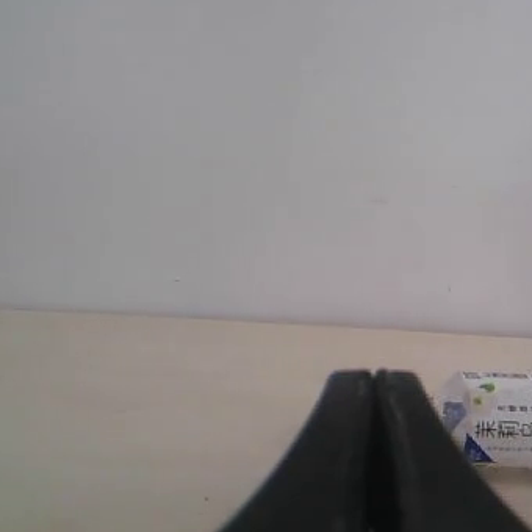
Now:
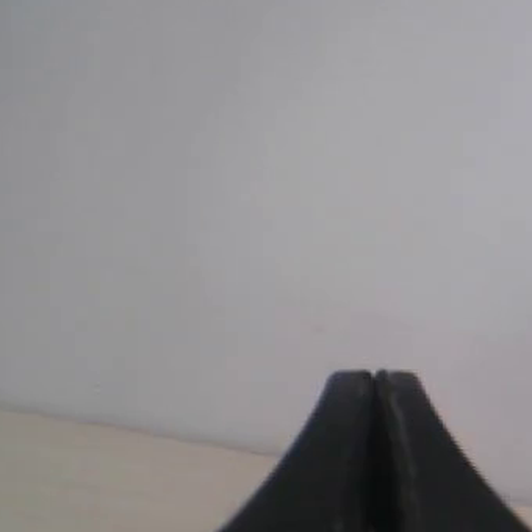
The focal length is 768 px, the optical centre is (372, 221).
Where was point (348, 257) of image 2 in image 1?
[394, 123]
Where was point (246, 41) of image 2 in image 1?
out of view
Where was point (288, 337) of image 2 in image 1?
[345, 212]
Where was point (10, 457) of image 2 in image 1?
[98, 356]
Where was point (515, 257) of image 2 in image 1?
out of view
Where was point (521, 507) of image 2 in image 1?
out of view
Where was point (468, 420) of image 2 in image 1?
out of view
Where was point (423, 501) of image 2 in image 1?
on the gripper
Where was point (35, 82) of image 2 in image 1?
out of view
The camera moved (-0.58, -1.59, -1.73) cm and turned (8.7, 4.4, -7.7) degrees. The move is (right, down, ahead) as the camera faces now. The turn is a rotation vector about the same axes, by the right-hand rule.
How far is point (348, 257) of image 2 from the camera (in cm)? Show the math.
Same point in image 1: (394, 123)
Lens distortion: small
Without the rotation = (394, 123) rotated by (-8.7, -4.4, 7.7) degrees = (340, 240)
Disparity in y = 240 - 257 = -17 px
Pixels from centre = 240 - 221 = 19 px
Depth = (focal length · move down - pixels from centre · move ahead) / disparity = (768 · (-1.59) - 19 · (-1.73)) / (-17) = (-1221.12 - (-32.87)) / (-17) = -1188.25 / (-17) = 69.9 cm
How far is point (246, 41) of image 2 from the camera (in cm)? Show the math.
Same point in image 1: out of view, so can't triangulate
Depth by eye ≈ 64.3 cm
